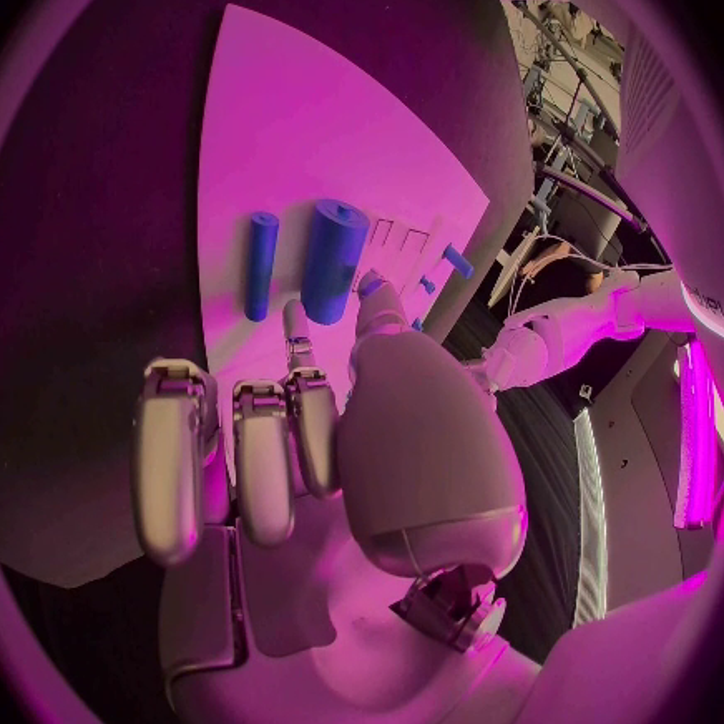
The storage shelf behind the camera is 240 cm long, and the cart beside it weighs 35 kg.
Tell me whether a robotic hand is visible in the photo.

Yes, a robotic hand is visible.

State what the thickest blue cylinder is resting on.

The thickest blue cylinder is resting on a pale board that looks pink in the light.

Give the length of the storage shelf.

The storage shelf is 240 cm long.

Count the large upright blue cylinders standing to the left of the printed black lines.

Two.

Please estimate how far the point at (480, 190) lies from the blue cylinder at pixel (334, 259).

27.4 centimeters.

